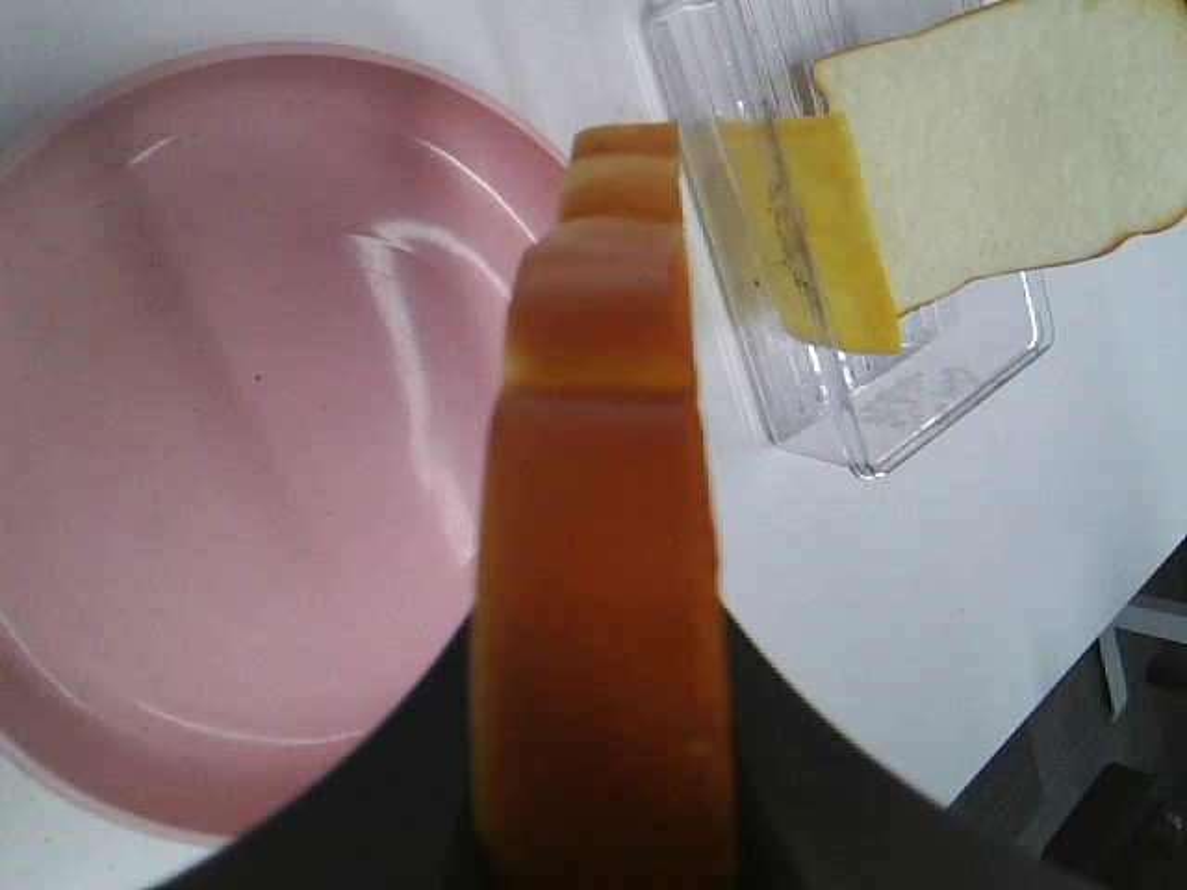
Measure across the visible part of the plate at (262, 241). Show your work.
Actual size: about 19.3 cm
Edges: (141, 823), (307, 45)
Apparent size = sqrt((307 - 141)^2 + (823 - 45)^2) = 796 px
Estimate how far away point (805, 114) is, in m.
0.377
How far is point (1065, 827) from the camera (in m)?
0.516
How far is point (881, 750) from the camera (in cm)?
42.8
